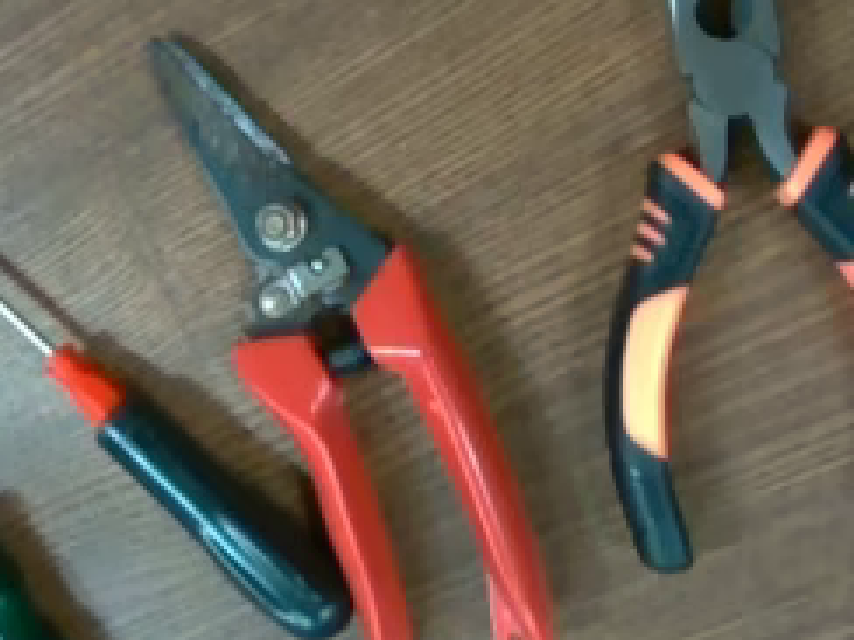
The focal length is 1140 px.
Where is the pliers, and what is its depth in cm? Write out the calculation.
Pixel: (344, 316)
Edge pixels: (253, 391), (439, 311)
Apparent span = √((439 - 253)² + (391 - 311)²) = 202 px
Physical span ≈ 4.9 cm
Depth = focal length · physical span / apparent span = 1140 · 4.9 / 202 = 27.7 cm
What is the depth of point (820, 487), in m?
0.251
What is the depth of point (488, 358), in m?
0.271
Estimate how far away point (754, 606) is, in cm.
25.7
